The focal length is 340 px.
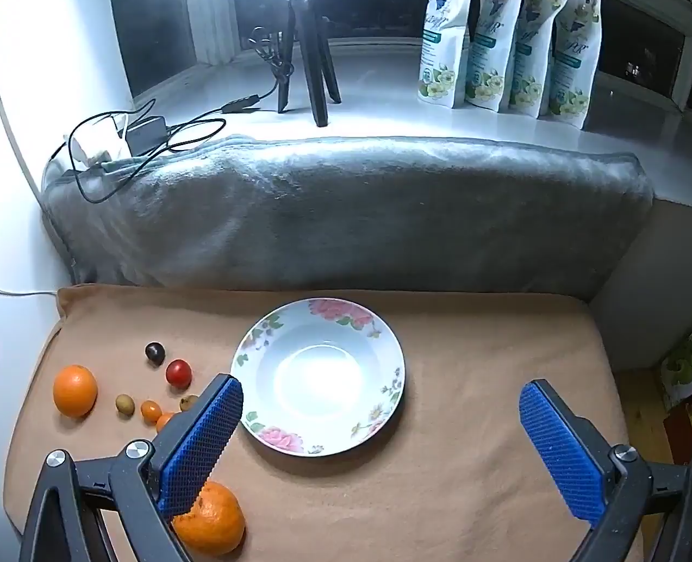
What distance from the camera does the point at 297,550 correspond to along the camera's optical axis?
0.747ft

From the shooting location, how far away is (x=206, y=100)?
0.533 meters

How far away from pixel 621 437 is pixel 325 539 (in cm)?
32.5

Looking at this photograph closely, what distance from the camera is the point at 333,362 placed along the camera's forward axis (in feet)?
1.167

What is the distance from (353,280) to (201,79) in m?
0.770

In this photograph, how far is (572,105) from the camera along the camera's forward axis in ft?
1.109

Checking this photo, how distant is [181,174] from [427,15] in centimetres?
37.5

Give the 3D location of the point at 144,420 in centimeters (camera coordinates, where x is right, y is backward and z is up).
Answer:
(-24.8, -32.7, -16.5)

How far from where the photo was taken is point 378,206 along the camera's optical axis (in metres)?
0.313

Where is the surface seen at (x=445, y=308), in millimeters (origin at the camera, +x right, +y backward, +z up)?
(117, -383, -33)

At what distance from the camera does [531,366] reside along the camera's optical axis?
323mm

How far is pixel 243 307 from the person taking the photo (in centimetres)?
42.4

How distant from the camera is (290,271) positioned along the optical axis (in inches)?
15.02

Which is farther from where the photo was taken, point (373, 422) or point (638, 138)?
point (638, 138)

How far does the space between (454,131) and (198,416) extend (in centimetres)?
35.7

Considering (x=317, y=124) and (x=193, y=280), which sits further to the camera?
(x=193, y=280)

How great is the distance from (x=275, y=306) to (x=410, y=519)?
29.1 centimetres

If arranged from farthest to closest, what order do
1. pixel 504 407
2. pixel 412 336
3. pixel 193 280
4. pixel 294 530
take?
pixel 193 280
pixel 412 336
pixel 504 407
pixel 294 530

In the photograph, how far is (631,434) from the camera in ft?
1.445

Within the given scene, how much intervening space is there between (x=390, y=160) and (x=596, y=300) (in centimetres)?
34.3

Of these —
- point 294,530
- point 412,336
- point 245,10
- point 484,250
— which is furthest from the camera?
point 245,10

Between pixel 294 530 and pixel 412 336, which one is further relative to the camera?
pixel 412 336

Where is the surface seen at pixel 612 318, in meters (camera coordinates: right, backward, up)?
(0.406, -0.392, -0.058)
